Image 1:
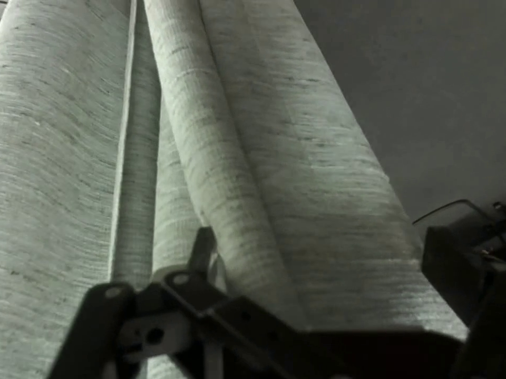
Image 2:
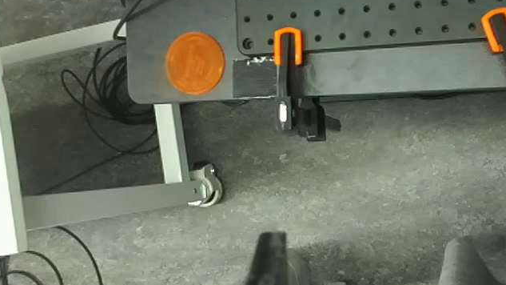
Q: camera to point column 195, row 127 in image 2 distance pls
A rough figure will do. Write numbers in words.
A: One hundred forty-two centimetres
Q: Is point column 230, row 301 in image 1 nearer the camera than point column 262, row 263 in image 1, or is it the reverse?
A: Point column 230, row 301 in image 1
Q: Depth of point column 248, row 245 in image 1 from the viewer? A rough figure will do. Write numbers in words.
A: Fifteen centimetres
